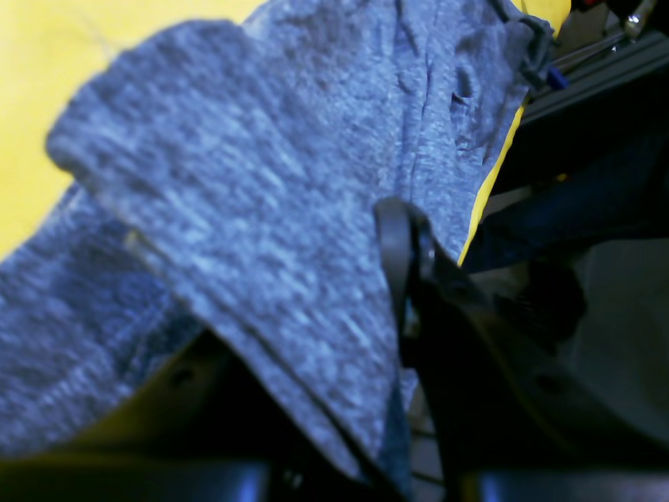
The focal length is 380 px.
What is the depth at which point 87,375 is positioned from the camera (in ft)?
0.399

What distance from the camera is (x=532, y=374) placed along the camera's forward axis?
5.9 centimetres

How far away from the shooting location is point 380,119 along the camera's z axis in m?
0.185

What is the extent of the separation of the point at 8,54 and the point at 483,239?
37.02 inches

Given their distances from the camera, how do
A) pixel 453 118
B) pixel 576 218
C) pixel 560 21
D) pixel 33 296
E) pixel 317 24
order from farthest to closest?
pixel 576 218 > pixel 560 21 > pixel 453 118 > pixel 317 24 > pixel 33 296

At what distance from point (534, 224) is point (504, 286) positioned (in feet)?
2.252

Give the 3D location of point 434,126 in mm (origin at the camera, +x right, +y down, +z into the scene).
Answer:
(58, -71, 213)

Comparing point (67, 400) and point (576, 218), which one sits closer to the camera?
point (67, 400)

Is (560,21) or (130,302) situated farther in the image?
(560,21)

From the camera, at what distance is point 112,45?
14.7 centimetres

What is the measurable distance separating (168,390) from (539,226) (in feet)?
3.003

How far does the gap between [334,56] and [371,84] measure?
0.069 ft

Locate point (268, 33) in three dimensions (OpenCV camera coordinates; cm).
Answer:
(-2.6, -8.7, 15.6)

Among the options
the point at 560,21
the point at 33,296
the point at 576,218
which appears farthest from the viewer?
the point at 576,218

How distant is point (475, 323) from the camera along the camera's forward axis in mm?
71

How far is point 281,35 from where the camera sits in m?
0.159

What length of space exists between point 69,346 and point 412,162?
0.159m

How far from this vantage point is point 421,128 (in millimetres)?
206

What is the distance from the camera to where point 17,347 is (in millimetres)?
113

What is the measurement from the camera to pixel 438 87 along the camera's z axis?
0.226m

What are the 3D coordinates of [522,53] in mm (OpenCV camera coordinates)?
(160, -168, 308)

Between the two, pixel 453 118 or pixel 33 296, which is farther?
pixel 453 118

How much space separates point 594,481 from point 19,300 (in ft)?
0.459
